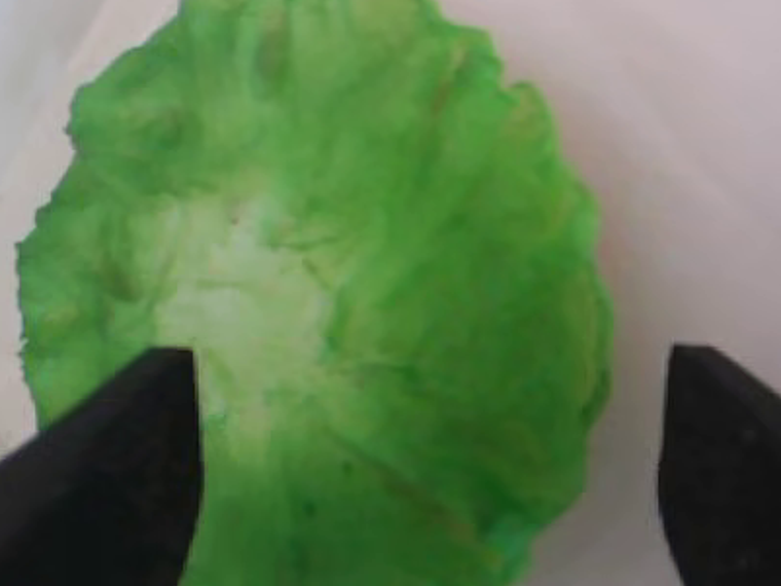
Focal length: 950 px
The distance separating the green ruffled lettuce leaf at [312, 193] from the fingertips is 52 millimetres.
